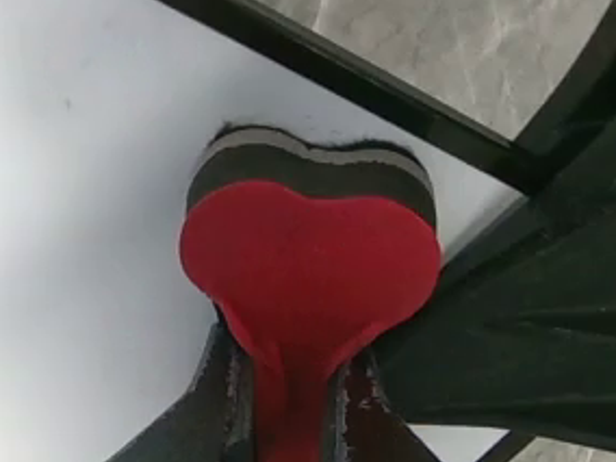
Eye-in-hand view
<question>camera to the point at (606, 389) distance pls
[m] Digits only.</question>
<answer>0.145</answer>
<question>How far is it from the point at (411, 46) over to the point at (432, 424)? [m] Digits only.</question>
<answer>0.167</answer>
<question>Compare the point at (484, 378) with the point at (224, 172): which one is closer to the camera?</question>
<answer>point at (224, 172)</answer>
